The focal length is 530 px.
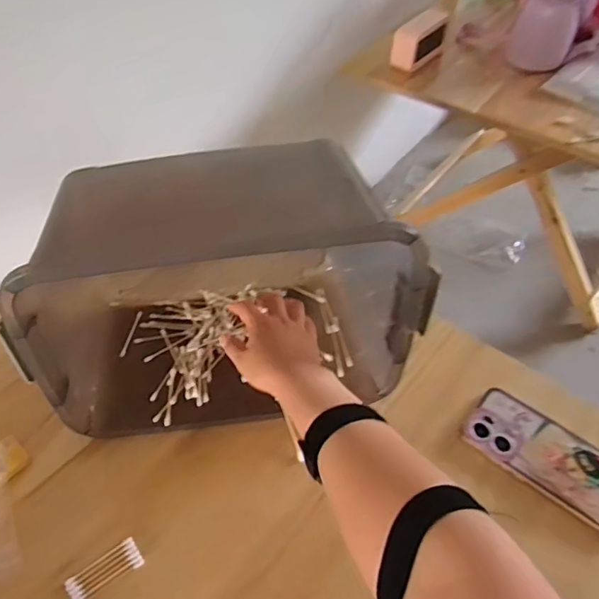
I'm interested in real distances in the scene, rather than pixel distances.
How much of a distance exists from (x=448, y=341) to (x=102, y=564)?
0.449 metres

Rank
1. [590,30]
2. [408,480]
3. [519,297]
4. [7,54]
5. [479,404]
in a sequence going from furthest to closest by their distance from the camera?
[519,297] > [590,30] > [7,54] > [479,404] > [408,480]

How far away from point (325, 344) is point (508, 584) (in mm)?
386

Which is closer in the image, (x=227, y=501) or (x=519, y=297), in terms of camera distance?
(x=227, y=501)

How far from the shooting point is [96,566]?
492 millimetres

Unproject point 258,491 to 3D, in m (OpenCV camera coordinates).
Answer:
(-0.045, 0.197, 0.542)

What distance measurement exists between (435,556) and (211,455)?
31.0 centimetres

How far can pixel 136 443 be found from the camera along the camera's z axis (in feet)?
1.831

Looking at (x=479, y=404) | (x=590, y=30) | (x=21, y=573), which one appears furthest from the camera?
(x=590, y=30)

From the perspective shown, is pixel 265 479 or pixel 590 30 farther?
pixel 590 30

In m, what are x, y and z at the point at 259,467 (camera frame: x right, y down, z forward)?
(-0.044, 0.177, 0.552)

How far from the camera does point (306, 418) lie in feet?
1.440

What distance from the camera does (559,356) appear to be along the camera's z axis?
158.5 centimetres

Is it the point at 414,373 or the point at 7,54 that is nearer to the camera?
the point at 414,373

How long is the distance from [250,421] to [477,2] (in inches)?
53.68

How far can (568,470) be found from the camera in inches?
22.26

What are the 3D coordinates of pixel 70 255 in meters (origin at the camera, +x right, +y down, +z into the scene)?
(-0.210, -0.040, 0.459)

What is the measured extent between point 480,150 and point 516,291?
59.8 cm

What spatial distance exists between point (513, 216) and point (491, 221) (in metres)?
0.063

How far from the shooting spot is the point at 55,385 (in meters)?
0.501

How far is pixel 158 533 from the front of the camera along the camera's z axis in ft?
1.690

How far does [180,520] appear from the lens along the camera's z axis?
1.722 ft

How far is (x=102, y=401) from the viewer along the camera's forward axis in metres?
0.580
